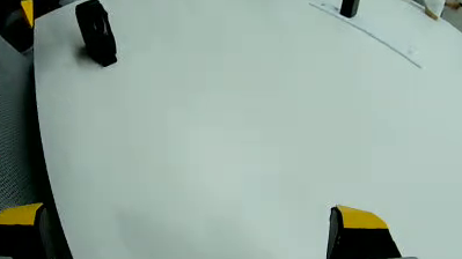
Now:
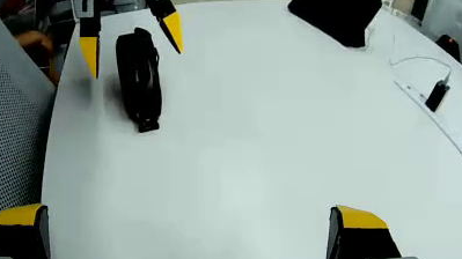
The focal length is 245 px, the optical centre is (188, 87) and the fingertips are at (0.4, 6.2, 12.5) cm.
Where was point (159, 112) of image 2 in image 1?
[115, 51]
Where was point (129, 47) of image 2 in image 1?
[85, 11]
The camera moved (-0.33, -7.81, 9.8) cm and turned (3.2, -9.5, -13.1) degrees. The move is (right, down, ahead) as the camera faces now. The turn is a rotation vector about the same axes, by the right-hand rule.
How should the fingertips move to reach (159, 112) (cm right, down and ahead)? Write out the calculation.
In image 1: (115, 51)
Lens distortion: small
With the camera's turn undone = (115, 51) rotated by (-3.2, 9.5, 13.1) degrees = (166, 55)
Shift in y = 55 − 112 = -57 px
Pixels from centre = 55 − 87 = -32 px
Depth = (focal length × move down − pixels from centre × move ahead) ÷ shift = (245 × (-7.81) − (-32) × 9.8) ÷ (-57) = (-1913.45 − (-313.6)) ÷ (-57) = -1599.85 ÷ (-57) = 28.1 cm
Right of the camera = (x − centre x) × depth ÷ focal length = (159 − 188) × 28.1 ÷ 245 = -3.3 cm
Down from the camera = (y − centre y) × depth ÷ focal length = (112 − 87) × 28.1 ÷ 245 = 2.9 cm
From the fingertips = (right, down, depth) − fingertips = (-3.3, 2.9, 28.1) − (0.4, 6.2, 12.5) = (-3.7, -3.3, 15.6) cm
Between the fingers? no
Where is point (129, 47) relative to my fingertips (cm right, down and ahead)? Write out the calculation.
In image 1: (85, 11)
Lens distortion: too large to triangulate
Estimated depth ≈ 27.7 cm
Right of the camera ≈ -7.0 cm
Down from the camera ≈ -4.6 cm
From the fingertips = (right, down, depth) − fingertips = (-7.0, -4.6, 27.7) − (0.4, 6.2, 12.5) = (-7.4, -10.8, 15.2) cm
Between the fingers? no
